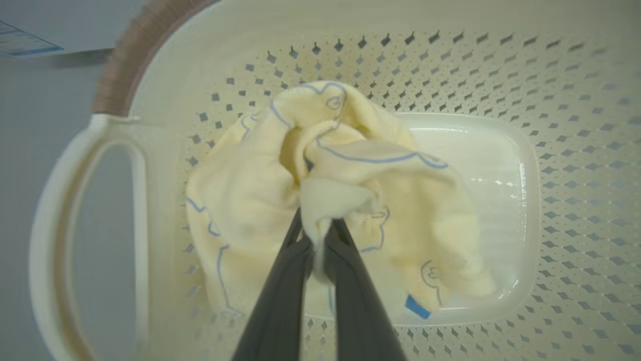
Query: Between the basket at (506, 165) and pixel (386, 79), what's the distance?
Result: approximately 13.8 cm
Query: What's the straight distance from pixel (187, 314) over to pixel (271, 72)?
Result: approximately 16.6 cm
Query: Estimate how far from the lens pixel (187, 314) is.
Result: approximately 15.5 cm
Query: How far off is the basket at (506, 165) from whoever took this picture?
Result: approximately 21.7 cm
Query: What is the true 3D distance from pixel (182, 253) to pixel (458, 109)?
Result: approximately 24.1 cm
